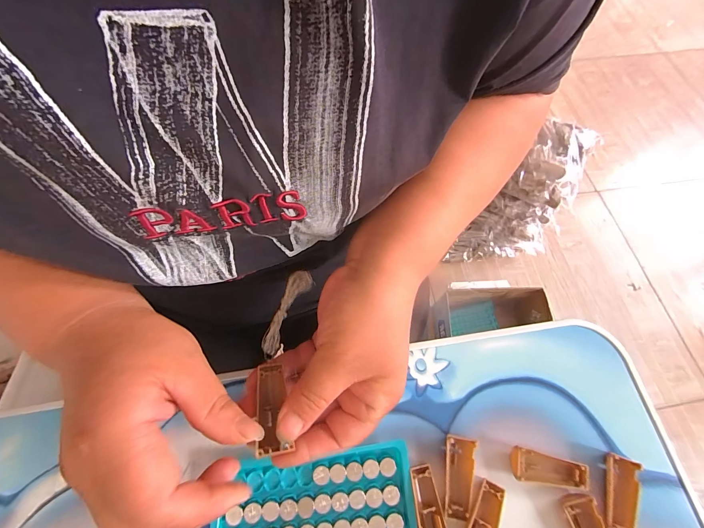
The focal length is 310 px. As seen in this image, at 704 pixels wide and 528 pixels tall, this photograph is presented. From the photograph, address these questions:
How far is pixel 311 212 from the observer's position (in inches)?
6.97

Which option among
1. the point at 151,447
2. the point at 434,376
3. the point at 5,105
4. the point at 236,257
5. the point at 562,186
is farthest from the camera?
the point at 562,186

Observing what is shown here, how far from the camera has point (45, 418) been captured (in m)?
0.227

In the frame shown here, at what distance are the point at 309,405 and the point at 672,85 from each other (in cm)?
177.5

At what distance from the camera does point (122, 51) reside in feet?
0.393

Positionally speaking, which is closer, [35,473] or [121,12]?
[121,12]

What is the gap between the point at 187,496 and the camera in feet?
0.431

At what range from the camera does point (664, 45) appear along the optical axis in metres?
1.233

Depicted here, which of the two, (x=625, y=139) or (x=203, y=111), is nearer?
(x=203, y=111)

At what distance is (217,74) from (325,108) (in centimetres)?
4.7

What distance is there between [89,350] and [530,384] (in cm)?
29.0

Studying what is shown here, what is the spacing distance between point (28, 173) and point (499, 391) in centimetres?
31.0

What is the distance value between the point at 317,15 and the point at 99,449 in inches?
7.75

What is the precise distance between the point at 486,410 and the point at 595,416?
0.282ft

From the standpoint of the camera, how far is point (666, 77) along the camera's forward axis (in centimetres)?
119.5

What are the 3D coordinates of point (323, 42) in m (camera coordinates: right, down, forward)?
(-0.012, -0.092, 0.128)

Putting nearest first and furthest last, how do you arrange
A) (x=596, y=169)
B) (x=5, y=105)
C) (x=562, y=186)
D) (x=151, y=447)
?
(x=5, y=105), (x=151, y=447), (x=562, y=186), (x=596, y=169)

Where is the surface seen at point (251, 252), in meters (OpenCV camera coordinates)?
(-0.067, -0.008, 0.204)

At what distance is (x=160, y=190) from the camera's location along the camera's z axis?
0.143 meters

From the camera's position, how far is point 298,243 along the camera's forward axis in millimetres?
217

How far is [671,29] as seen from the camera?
1.261 m

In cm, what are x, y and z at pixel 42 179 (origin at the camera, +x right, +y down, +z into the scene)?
(-13.7, -3.8, 13.6)

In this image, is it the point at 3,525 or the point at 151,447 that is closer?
the point at 151,447
